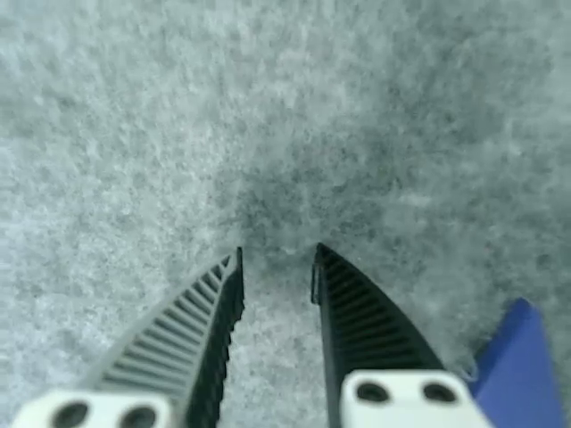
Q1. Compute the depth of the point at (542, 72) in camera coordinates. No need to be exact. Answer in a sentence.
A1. Measured from the camera, the point at (542, 72) is 4 inches away.

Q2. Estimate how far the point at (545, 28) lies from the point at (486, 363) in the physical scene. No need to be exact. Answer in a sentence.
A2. The real-world distance between the point at (486, 363) and the point at (545, 28) is approximately 4 inches.

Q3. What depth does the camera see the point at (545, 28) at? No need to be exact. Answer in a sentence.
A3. By my estimate, the point at (545, 28) is 4 inches from the camera.

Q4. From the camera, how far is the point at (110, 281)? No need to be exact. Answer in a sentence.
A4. In camera coordinates, the point at (110, 281) has a depth of 5 inches.

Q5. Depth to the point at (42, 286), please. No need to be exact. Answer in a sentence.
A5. The range from the camera to the point at (42, 286) is 5 inches.

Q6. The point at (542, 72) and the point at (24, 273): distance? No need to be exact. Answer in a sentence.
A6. The 3D distance between the point at (542, 72) and the point at (24, 273) comes to 6 inches.

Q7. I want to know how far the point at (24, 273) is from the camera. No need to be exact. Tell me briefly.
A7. The point at (24, 273) sits 5 inches from the camera.

